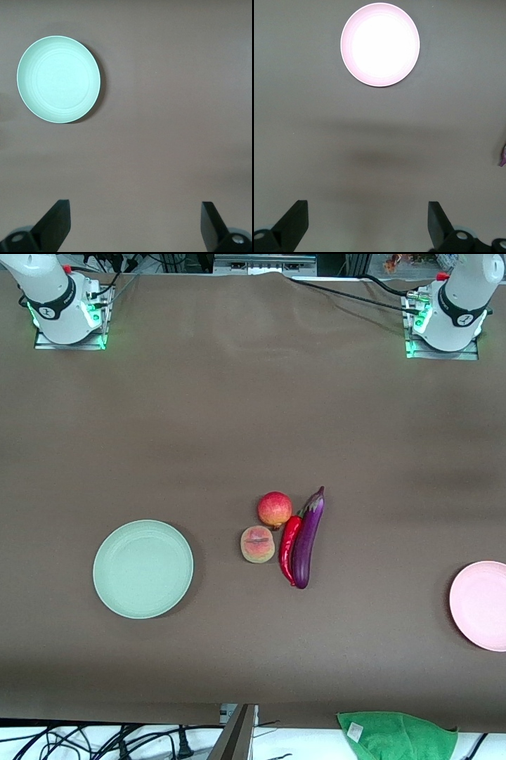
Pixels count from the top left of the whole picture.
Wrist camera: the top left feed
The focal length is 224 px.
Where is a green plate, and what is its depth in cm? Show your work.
Pixel: (59, 79)
Edges: (58, 36), (58, 123)
Size in pixels = 123 - 36 = 87 px
Physical size ≈ 22.8 cm
Depth = focal length · physical size / size in pixels = 224 · 22.8 / 87 = 58.7 cm
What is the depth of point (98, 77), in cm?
58.6
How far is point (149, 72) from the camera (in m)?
0.590
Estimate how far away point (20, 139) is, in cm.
63.7
